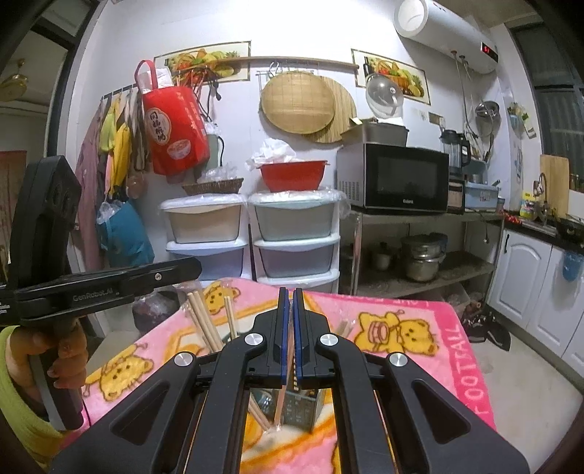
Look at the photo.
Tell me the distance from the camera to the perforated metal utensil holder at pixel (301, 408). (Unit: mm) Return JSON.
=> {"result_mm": 241}
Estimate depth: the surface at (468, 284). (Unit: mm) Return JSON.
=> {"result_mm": 1196}
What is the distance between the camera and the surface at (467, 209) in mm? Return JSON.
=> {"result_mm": 971}
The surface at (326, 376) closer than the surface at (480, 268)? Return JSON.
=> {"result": true}
